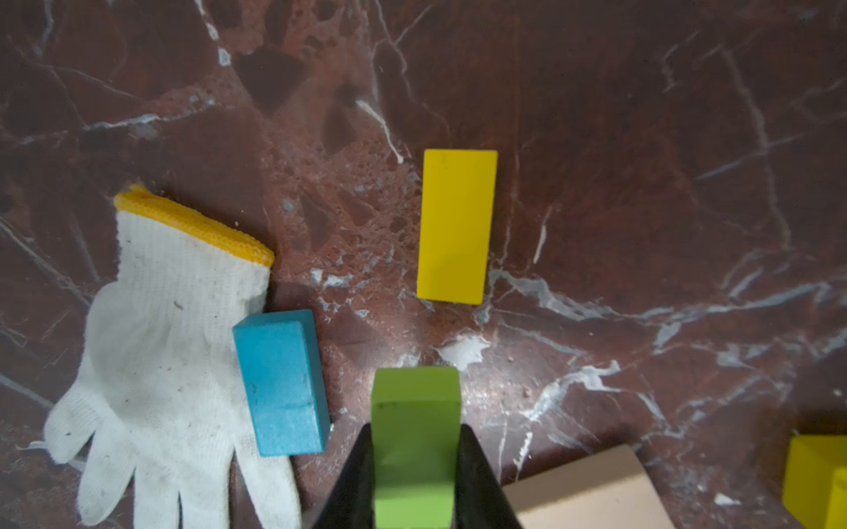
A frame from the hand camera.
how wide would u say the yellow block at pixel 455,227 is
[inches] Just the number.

1.0

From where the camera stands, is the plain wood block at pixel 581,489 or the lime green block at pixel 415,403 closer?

lime green block

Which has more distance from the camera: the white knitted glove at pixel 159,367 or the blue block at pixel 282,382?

white knitted glove

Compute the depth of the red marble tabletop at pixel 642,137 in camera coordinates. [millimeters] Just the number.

100

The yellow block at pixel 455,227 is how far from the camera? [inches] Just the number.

4.1

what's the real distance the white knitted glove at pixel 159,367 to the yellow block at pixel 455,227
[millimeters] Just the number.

165

